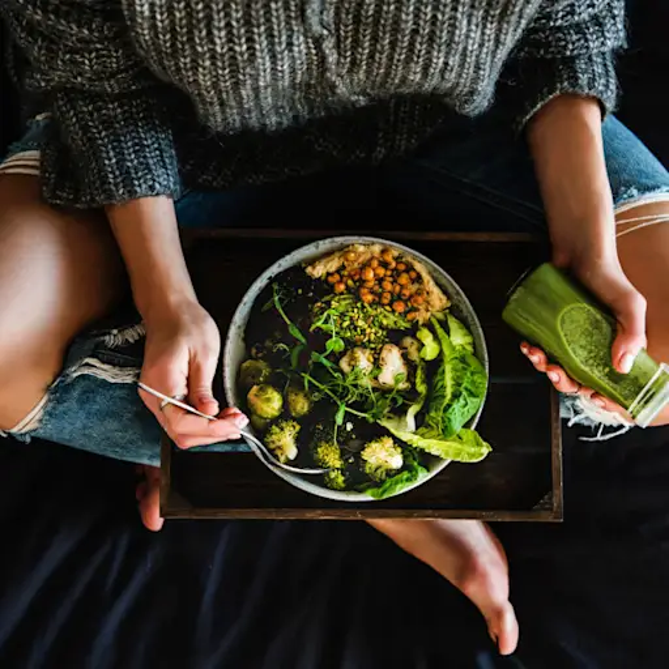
Along the camera's viewing axis, the wooden tray is 113 cm out.
Along the camera's viewing axis, the metal fork is 107 cm out.
Along the camera's viewing axis, the white bowl is 114 cm out.
